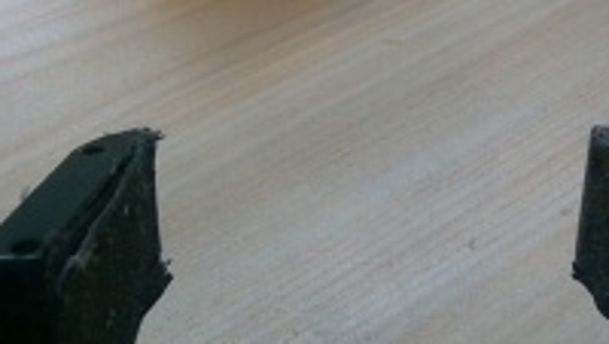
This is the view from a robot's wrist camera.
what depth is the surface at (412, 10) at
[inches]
Looks like 7.9 in.
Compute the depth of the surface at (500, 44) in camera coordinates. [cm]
The surface at (500, 44) sits about 19.3 cm away.
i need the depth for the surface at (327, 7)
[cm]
Around 20.1 cm.
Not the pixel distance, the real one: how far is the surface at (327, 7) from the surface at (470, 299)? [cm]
10.0 cm or so.
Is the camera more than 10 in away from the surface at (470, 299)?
no
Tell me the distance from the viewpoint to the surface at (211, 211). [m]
0.159 m or so.
